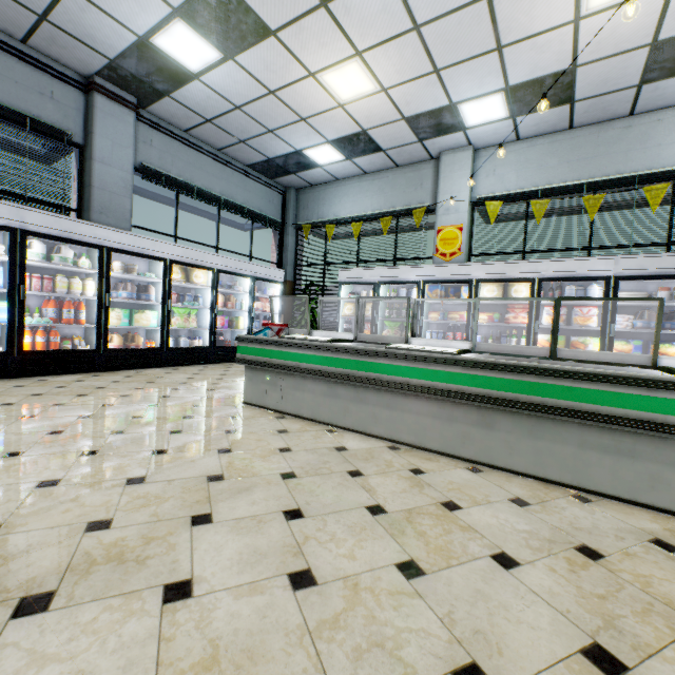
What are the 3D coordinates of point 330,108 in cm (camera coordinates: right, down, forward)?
(-13, -428, 630)

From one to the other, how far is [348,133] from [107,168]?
15.3 feet

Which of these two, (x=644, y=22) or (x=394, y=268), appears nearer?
(x=644, y=22)

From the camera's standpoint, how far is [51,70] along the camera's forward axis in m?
5.49

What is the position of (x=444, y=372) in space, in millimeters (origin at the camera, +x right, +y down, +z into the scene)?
(825, 272, 2600)

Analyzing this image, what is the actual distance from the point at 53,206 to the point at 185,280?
7.34 feet

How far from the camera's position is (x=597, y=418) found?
6.76 ft

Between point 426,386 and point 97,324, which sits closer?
point 426,386

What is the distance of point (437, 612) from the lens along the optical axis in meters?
1.18

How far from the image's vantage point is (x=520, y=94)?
564 cm

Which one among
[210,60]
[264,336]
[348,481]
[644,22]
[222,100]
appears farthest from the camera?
[222,100]

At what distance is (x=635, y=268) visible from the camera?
5.09 metres

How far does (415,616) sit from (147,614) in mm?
890

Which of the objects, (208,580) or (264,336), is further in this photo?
(264,336)

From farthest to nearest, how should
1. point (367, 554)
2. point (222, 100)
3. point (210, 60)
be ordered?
1. point (222, 100)
2. point (210, 60)
3. point (367, 554)

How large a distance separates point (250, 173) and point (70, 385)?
6895mm

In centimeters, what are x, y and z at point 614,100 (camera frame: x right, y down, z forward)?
(464, -397, 566)

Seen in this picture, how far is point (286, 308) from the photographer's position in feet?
33.5

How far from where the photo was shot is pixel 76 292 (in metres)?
5.16

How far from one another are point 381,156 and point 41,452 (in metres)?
8.19

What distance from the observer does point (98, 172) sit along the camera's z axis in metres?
5.93

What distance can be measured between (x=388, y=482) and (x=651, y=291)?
20.0 ft

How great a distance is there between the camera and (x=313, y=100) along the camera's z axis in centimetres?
612
